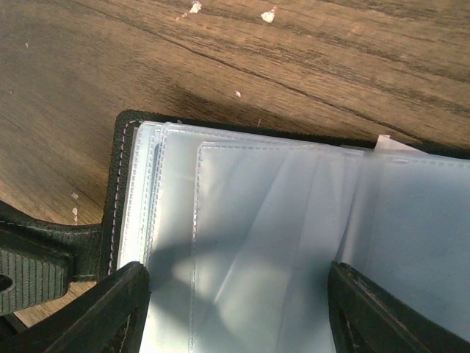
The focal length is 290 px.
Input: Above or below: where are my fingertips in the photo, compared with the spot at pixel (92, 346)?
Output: The fingertips appear above the spot at pixel (92, 346) in the photo.
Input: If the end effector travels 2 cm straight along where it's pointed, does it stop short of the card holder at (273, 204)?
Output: nope
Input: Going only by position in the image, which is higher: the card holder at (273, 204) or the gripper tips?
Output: In the image, the card holder at (273, 204) appears higher than the gripper tips.
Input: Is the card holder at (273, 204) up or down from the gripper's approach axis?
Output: Move the gripper up.
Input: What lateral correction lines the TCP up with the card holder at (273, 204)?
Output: It comes to 1.1 cm right.
